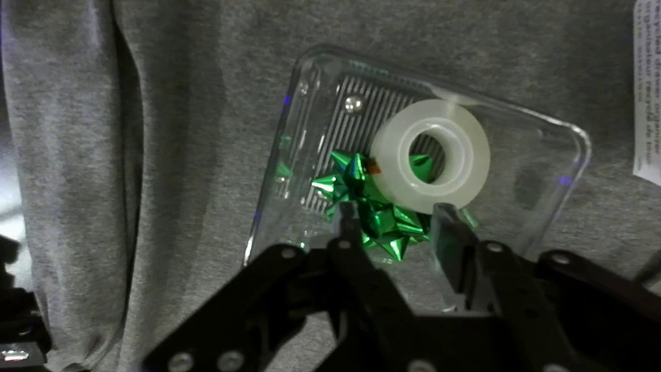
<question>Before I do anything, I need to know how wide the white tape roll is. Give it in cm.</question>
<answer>Approx. 5.8 cm.</answer>
